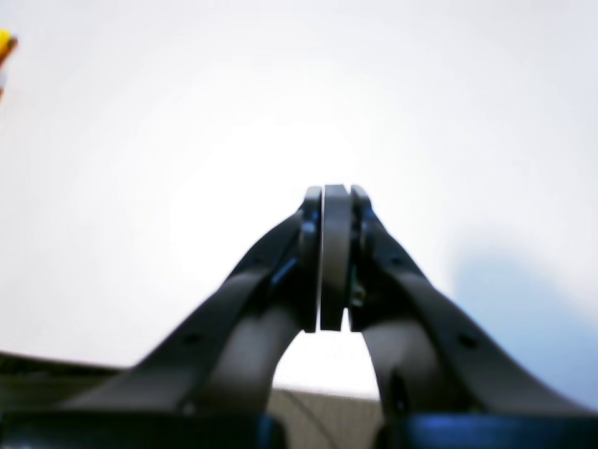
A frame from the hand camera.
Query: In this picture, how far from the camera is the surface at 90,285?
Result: That's 31.0 centimetres.
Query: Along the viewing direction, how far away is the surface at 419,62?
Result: 23.5 centimetres from the camera.
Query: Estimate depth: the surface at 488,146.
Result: The camera is 19.3 centimetres from the surface at 488,146.
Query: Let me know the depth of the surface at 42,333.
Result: The depth is 31.9 centimetres.
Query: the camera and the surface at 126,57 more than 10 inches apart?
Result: yes
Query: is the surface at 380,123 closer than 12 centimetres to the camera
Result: no
